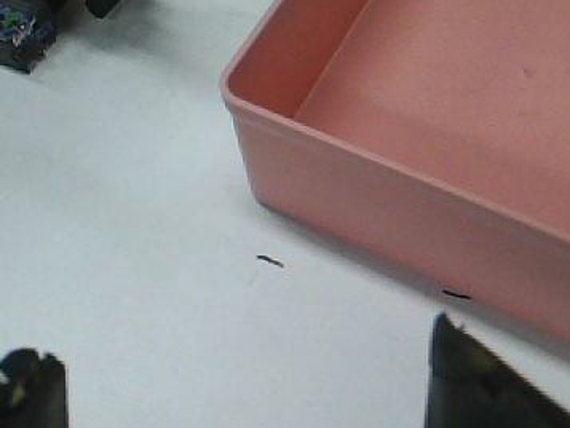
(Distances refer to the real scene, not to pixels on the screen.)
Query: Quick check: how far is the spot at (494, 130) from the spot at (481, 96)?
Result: About 24 mm.
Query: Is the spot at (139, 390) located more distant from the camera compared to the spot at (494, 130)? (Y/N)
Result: N.
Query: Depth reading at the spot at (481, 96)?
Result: About 474 mm.
